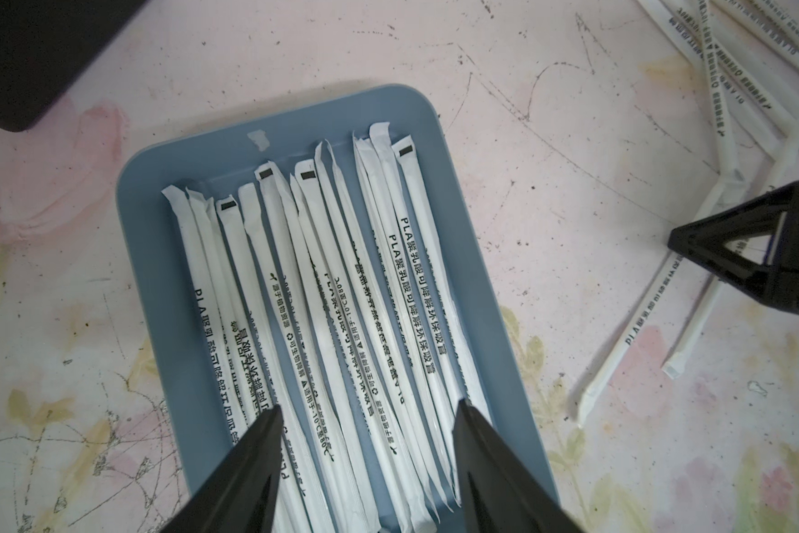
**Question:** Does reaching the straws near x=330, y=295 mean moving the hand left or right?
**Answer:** Left

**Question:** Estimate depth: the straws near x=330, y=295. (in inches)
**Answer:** 7.8 inches

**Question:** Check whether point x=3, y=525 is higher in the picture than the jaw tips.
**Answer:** No

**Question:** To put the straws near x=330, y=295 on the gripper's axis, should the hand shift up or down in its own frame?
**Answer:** Down

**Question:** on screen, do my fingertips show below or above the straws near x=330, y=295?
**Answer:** Below

